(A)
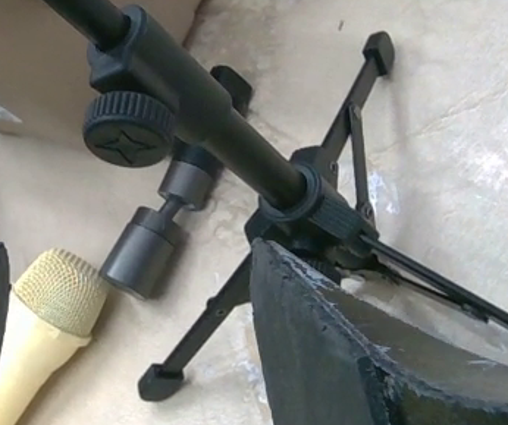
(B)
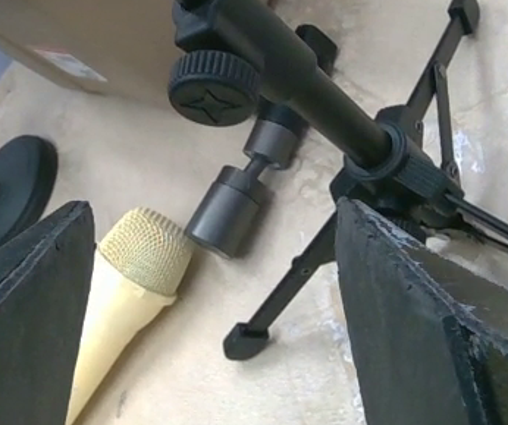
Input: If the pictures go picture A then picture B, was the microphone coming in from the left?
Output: yes
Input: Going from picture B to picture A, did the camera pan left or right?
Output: right
